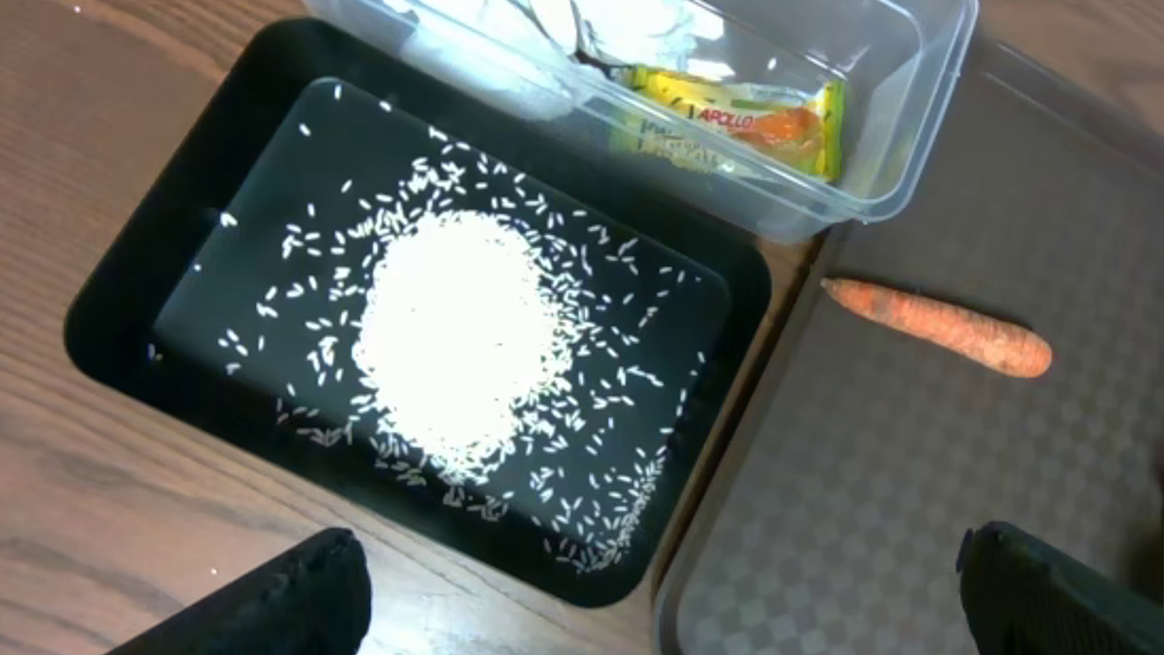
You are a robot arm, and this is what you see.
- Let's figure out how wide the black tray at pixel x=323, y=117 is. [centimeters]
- 27.8 centimeters
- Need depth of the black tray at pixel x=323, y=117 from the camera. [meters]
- 0.352 meters
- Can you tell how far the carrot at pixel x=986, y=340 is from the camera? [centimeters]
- 38.1 centimeters
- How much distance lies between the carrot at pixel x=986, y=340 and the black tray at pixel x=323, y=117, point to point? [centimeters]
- 37.4 centimeters
